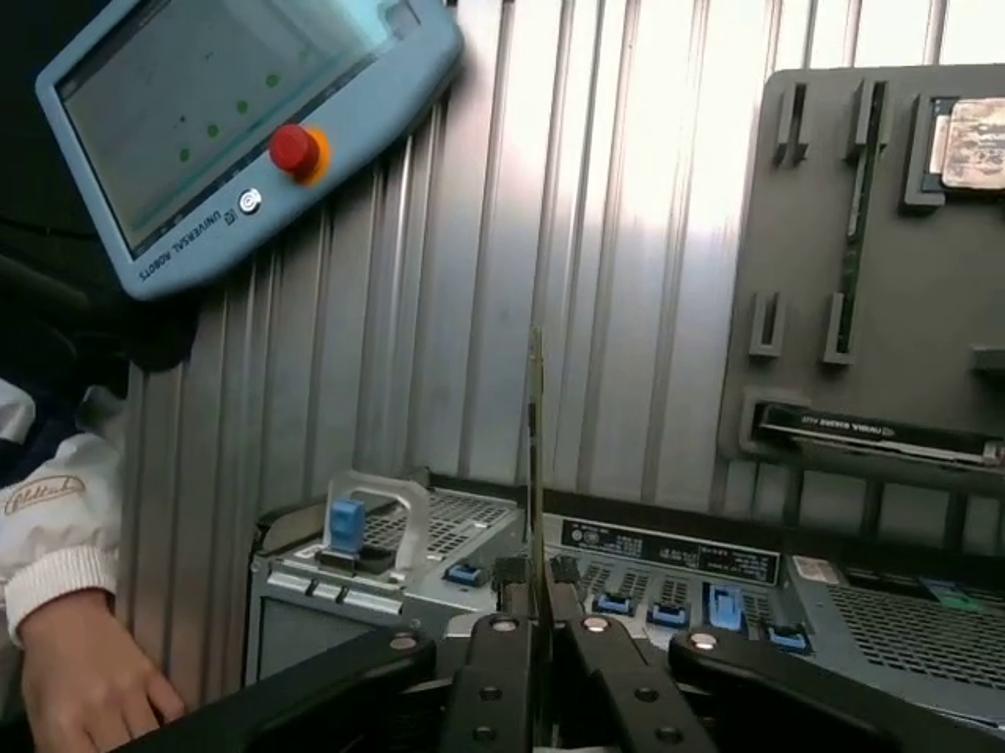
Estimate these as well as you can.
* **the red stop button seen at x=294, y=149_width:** 1.3 in
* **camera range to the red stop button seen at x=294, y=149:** 14.8 in
